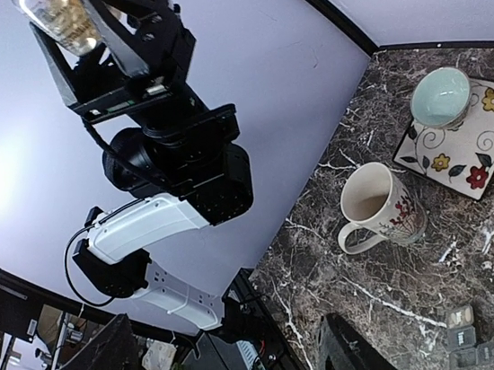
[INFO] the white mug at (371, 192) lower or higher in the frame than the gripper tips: Higher.
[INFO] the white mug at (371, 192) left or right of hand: Right.
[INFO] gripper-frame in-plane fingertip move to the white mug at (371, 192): Right 0.220 meters, then down 0.124 meters.
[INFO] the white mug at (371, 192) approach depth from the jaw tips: 0.319 meters.
